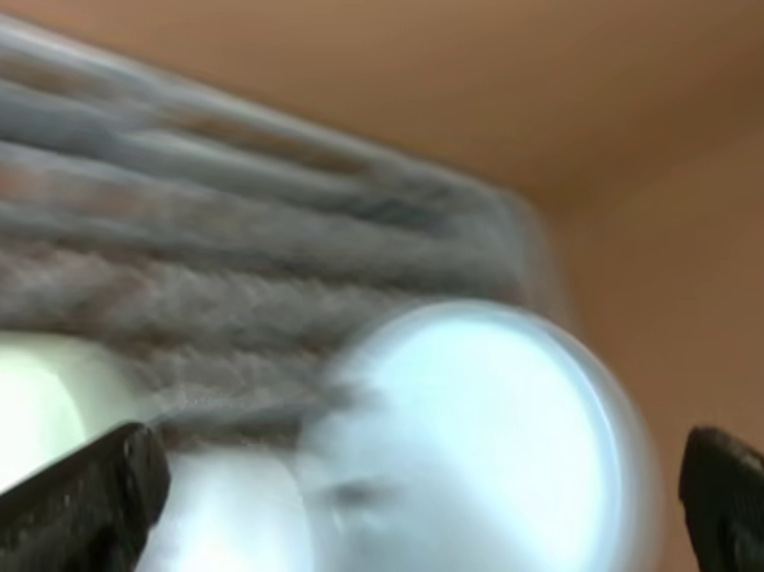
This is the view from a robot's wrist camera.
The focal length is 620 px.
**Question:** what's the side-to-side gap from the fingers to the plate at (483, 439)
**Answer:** 3.6 centimeters right, more or less.

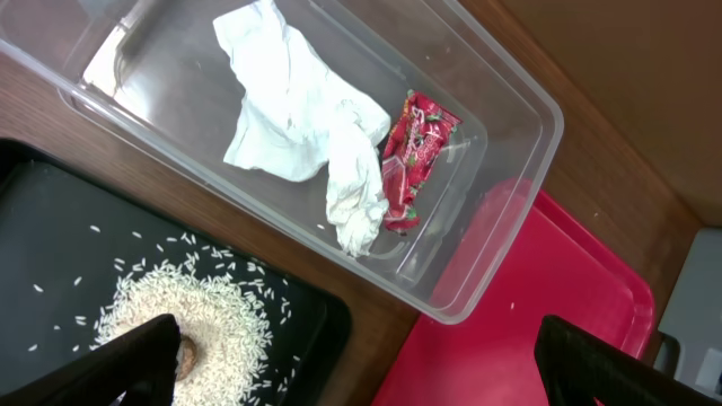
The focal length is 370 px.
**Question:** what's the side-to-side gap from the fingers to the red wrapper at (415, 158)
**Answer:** 4.8 centimeters right, more or less.

